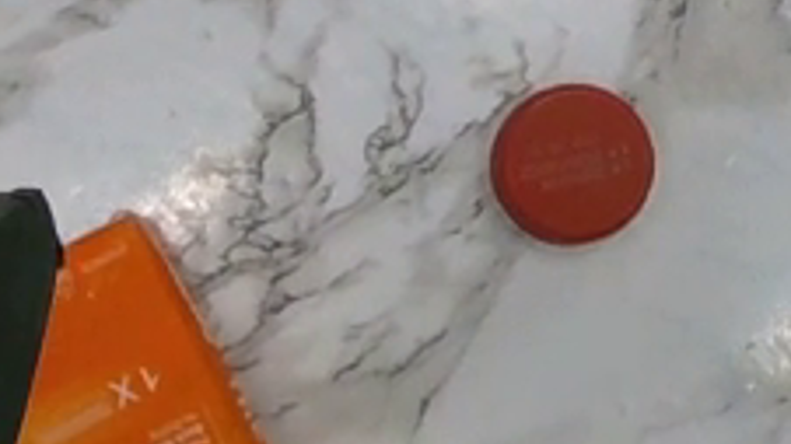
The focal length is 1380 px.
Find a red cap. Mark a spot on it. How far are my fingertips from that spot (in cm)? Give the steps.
Where the fingertips would meet: at (426, 224), depth ≈ 14.9 cm
Red cap: at (572, 155), depth ≈ 34.0 cm
Forward = object depth - fingertip depth = 34.0 - 14.9 = 19.1 cm
Right of the fingertips ≈ 2.8 cm
Down from the fingertips ≈ 0.7 cm
Total distance = sqrt(forward^2 + right^2 + down^2) = sqrt(19.1^2 + 2.8^2 + 0.7^2) = 19.3 cm
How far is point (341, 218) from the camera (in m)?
0.339
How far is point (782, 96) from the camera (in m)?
0.358
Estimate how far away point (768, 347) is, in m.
0.347
